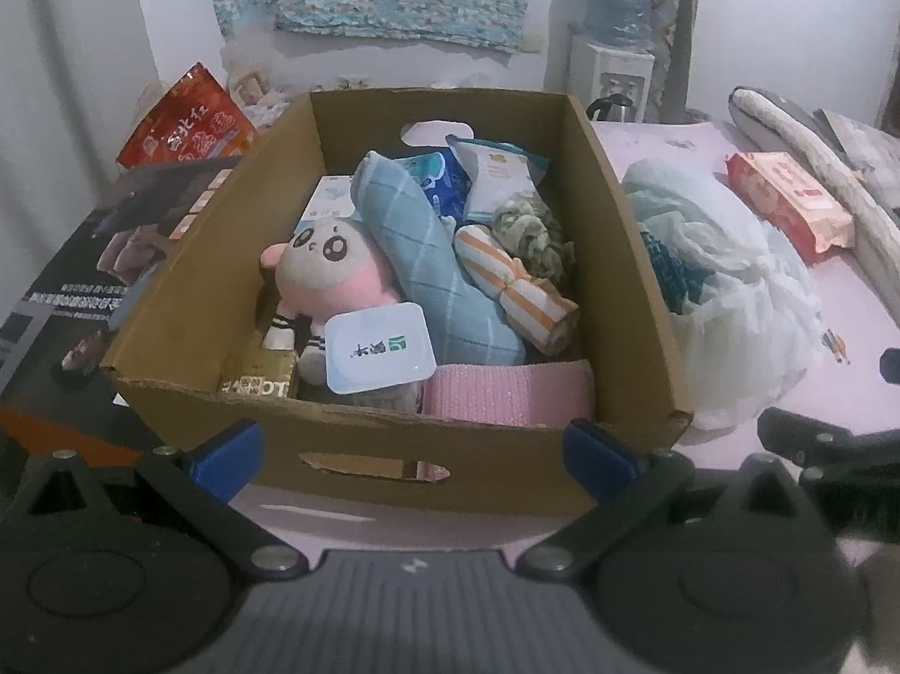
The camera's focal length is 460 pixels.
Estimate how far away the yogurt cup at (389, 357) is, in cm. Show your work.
Real span ≈ 5.9 cm
Endpoints: (326, 360), (434, 356)
Span in pixels = sqrt((434 - 326)^2 + (360 - 356)^2) = 108 px
Depth = focal length * real span / span in pixels = 460 * 5.9 / 108 = 25.1 cm
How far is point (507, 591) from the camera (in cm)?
5.1
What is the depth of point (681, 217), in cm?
27.9
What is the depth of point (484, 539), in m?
0.227
